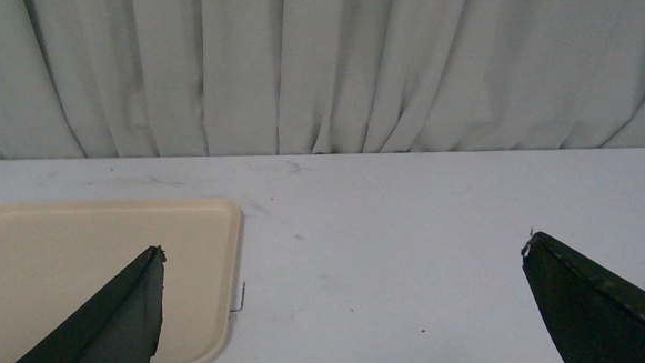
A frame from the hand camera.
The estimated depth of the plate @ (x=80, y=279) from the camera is 452mm.
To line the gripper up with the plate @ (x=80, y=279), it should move 225mm left and 272mm down.
